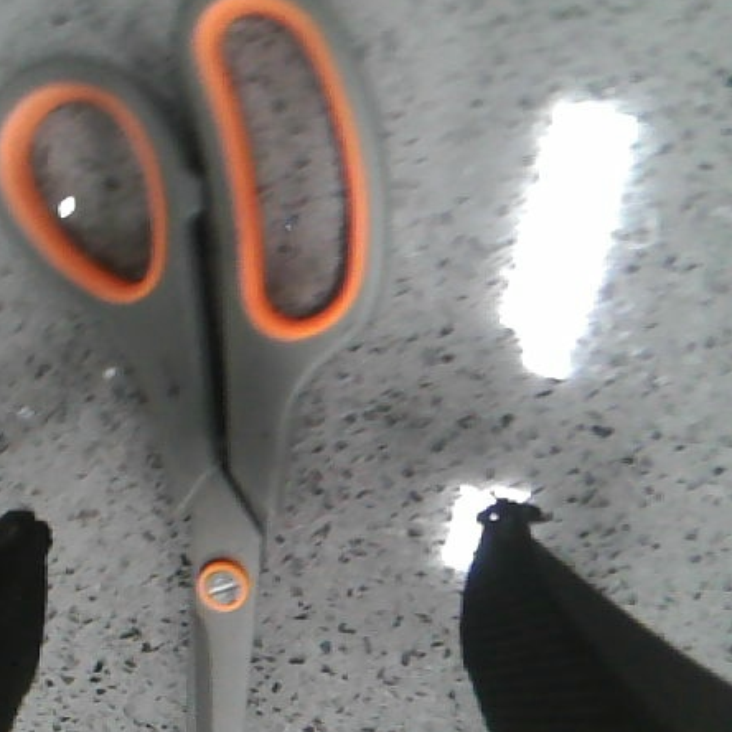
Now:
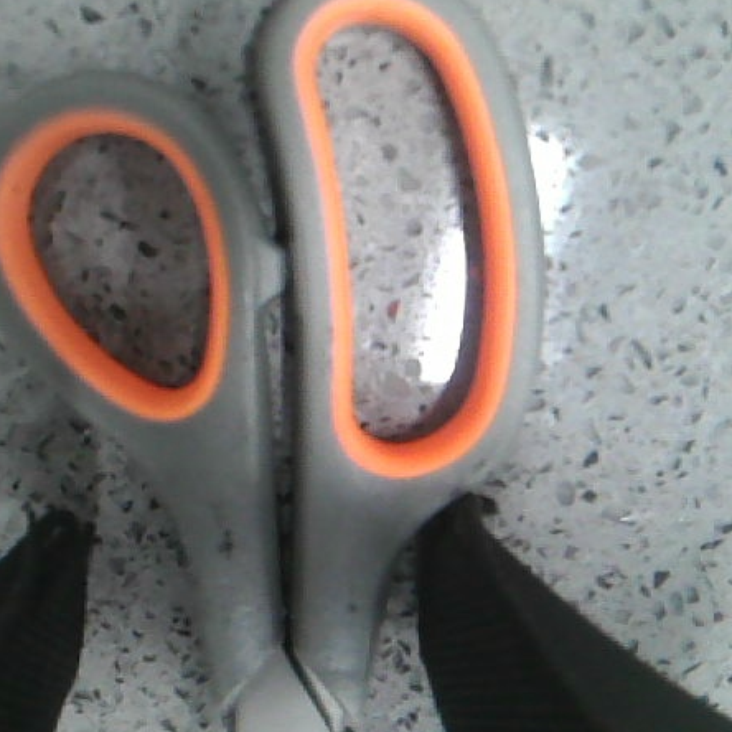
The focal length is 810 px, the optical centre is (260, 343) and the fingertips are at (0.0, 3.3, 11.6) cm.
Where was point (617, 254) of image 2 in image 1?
[454, 174]
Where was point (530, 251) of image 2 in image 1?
[376, 171]
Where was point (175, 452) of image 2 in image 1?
[134, 325]
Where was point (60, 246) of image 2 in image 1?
[50, 185]
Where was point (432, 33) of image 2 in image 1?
[294, 18]
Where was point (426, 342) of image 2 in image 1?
[318, 245]
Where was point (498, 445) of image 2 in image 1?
[363, 311]
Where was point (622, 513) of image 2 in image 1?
[473, 370]
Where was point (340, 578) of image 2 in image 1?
[257, 414]
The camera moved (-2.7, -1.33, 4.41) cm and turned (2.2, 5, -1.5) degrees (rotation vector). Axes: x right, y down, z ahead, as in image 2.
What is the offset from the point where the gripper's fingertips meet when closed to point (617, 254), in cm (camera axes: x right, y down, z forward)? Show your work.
Match in image 1: (454, 174)
Lens distortion: small
Without the rotation = (454, 174) rotated by (-2.2, -5, 1.5) degrees = (383, 213)
Shift in x = 383 - 617 = -234 px
Pixels from centre = 383 - 260 = 123 px
Depth = (focal length * move right - pixels from centre * move ahead) / shift = (810 * (-2.7) - 123 * 4.41) / (-234) = (-2187 - 542.43) / (-234) = -2729.43 / (-234) = 11.7 cm
Right of the camera = (x - centre x) * depth / focal length = (617 - 260) * 11.7 / 810 = 5.2 cm
Down from the camera = (y - centre y) * depth / focal length = (254 - 343) * 11.7 / 810 = -1.3 cm
From the fingertips = (right, down, depth) - fingertips = (5.2, -1.3, 11.7) - (0.0, 3.3, 11.6) = (5.2, -4.6, 0.1) cm
If I closed now, would that point be between the fingertips? no
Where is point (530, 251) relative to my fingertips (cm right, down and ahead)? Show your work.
Match in image 1: (376, 171)
Lens distortion: small
Without the rotation = (376, 171) rotated by (-2.2, -5, 1.5) degrees = (308, 207)
Shift in x = 308 - 530 = -222 px
Pixels from centre = 308 - 260 = 48 px
Depth = (focal length * move right - pixels from centre * move ahead) / shift = (810 * (-2.7) - 48 * 4.41) / (-222) = (-2187 - 211.68) / (-222) = -2398.68 / (-222) = 10.8 cm
Right of the camera = (x - centre x) * depth / focal length = (530 - 260) * 10.8 / 810 = 3.6 cm
Down from the camera = (y - centre y) * depth / focal length = (251 - 343) * 10.8 / 810 = -1.2 cm
From the fingertips = (right, down, depth) - fingertips = (3.6, -1.2, 10.8) - (0.0, 3.3, 11.6) = (3.6, -4.5, -0.8) cm
If I closed now, would that point be between the fingertips? no
